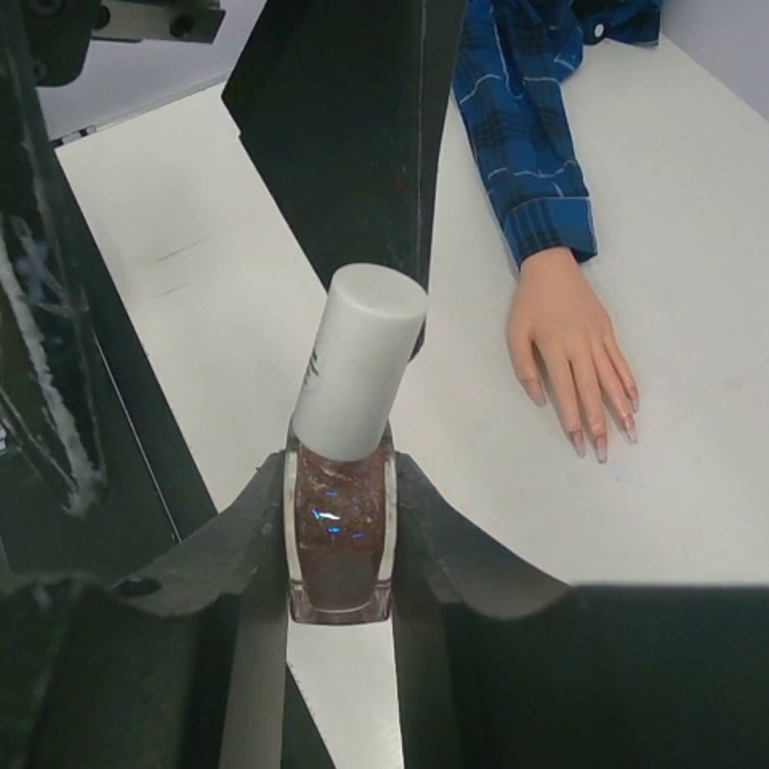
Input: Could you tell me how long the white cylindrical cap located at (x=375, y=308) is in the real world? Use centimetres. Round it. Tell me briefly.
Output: around 4 centimetres
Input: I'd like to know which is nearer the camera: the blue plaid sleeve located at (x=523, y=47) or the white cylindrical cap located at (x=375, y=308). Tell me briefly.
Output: The white cylindrical cap is closest.
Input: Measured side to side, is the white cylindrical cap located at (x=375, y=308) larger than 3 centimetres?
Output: no
